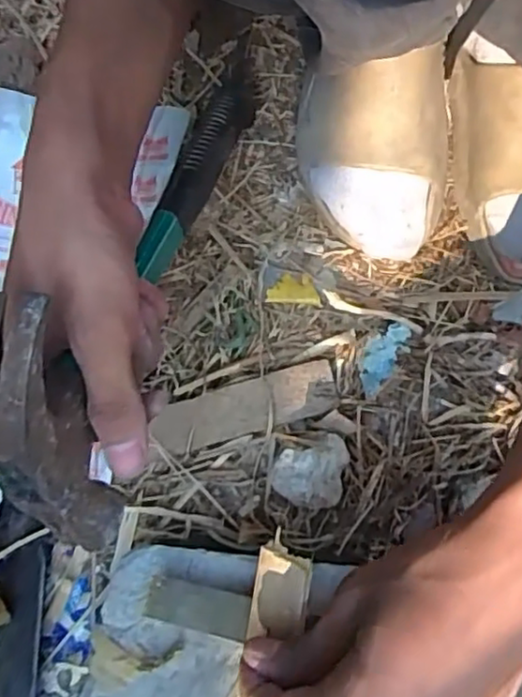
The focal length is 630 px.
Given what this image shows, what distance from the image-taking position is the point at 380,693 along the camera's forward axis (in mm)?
240

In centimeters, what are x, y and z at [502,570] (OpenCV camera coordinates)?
(9.4, 8.3, 24.8)

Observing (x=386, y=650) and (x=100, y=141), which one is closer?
(x=386, y=650)

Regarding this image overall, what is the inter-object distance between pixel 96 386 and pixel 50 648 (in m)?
0.232

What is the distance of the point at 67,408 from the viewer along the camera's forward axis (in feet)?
0.931

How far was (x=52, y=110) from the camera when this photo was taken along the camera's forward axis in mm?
287

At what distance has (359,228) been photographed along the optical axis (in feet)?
1.445

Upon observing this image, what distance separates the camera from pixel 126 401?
0.286 meters

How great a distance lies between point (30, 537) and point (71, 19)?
0.969ft

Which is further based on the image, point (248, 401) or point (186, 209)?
point (248, 401)

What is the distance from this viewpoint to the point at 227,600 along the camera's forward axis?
352 millimetres

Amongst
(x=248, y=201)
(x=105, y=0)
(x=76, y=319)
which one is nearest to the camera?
(x=76, y=319)

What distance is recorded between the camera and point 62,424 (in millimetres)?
280

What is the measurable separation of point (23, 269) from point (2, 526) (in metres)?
0.203

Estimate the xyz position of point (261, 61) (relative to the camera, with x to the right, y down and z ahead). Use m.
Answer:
(0.000, -0.240, 0.504)

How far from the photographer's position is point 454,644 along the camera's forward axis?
245 millimetres

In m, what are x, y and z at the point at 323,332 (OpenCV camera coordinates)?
(0.046, -0.013, 0.455)

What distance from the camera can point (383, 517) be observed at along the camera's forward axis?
15.92 inches

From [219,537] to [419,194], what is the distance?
0.265m

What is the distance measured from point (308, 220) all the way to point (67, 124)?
0.222 metres

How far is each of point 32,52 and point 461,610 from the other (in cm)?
50.8

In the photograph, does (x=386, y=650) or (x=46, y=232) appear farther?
(x=46, y=232)

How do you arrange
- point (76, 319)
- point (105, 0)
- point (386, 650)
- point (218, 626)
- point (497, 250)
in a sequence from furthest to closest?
point (497, 250), point (218, 626), point (105, 0), point (76, 319), point (386, 650)
